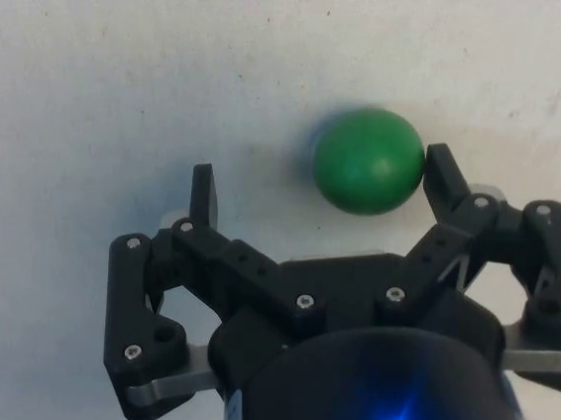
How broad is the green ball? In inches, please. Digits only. 1.6
